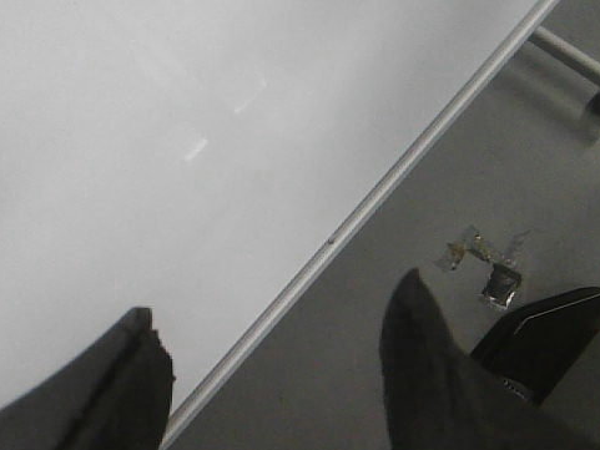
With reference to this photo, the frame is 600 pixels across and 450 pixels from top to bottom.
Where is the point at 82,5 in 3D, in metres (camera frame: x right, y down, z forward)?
(-0.096, -0.097, 0.267)

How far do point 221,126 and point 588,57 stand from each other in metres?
1.028

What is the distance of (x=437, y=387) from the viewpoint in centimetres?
9.8

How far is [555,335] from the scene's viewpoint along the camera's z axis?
94.8 cm

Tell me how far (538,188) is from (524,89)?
205 mm

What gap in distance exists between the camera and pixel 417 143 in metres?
0.452

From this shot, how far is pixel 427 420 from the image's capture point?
0.101 metres

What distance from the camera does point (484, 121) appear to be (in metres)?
1.198

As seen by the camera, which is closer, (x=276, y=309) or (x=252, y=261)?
(x=252, y=261)

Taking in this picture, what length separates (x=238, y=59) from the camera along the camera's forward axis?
329 mm

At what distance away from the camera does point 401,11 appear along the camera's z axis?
1.276 feet

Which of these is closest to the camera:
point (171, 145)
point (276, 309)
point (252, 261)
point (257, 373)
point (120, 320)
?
point (120, 320)

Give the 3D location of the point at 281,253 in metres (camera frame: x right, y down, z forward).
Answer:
(-0.013, 0.019, 0.411)

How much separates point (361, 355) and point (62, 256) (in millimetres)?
851

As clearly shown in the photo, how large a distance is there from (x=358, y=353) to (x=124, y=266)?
817mm

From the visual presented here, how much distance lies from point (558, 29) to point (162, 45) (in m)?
1.136

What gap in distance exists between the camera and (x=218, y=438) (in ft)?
3.542

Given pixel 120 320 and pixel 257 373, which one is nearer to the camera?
pixel 120 320

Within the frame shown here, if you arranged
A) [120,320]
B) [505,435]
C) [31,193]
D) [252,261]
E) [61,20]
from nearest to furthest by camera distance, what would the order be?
[505,435], [120,320], [61,20], [31,193], [252,261]

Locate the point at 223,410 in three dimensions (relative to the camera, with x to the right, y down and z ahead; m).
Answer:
(-0.135, 0.329, 1.090)

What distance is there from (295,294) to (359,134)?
4.75 inches

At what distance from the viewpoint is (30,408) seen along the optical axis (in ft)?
0.270

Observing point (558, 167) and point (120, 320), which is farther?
point (558, 167)
